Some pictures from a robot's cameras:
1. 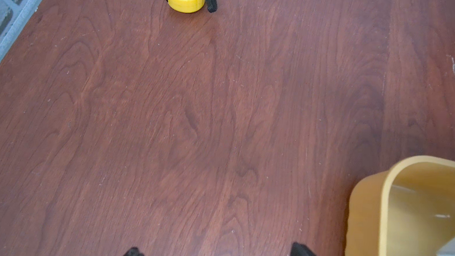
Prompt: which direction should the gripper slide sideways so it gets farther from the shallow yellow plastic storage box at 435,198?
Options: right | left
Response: left

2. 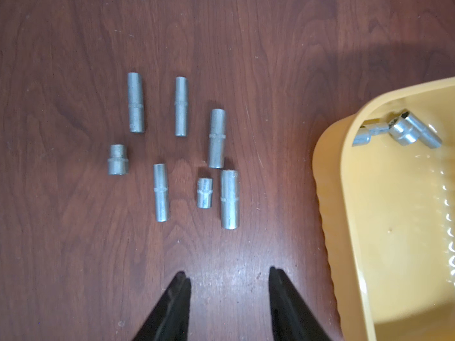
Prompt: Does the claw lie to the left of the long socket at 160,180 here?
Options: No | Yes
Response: No

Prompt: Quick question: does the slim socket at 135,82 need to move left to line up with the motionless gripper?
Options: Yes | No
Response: No

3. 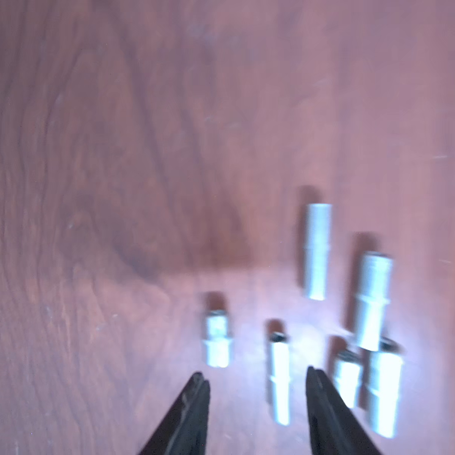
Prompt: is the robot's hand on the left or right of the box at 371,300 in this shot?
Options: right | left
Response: left

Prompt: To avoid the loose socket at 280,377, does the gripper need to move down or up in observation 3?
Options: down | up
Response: up

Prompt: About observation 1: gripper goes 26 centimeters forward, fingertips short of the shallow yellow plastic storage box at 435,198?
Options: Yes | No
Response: No

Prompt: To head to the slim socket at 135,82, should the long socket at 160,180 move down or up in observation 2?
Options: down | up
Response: up

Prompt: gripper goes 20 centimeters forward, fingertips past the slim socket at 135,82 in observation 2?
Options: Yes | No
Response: Yes

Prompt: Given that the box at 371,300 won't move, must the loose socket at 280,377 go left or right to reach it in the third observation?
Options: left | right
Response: right

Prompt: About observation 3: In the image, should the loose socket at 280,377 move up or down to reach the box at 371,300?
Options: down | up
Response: up

